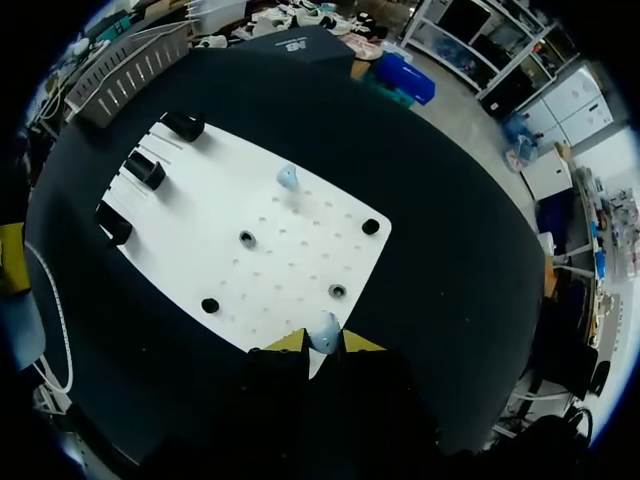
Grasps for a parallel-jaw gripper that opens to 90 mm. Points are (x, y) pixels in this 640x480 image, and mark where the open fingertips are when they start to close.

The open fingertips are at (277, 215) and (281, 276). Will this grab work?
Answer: No

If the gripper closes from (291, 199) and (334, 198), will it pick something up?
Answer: No

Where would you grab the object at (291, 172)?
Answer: [[265, 189], [308, 189]]

